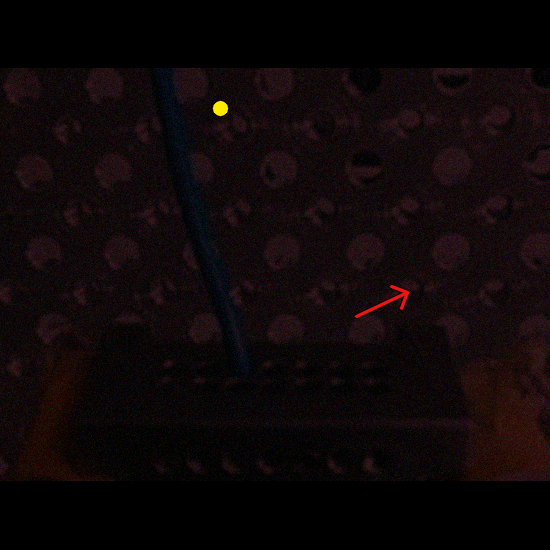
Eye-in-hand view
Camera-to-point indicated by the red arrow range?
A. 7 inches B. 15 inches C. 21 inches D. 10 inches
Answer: D
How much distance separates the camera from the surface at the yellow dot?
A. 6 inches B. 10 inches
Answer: B
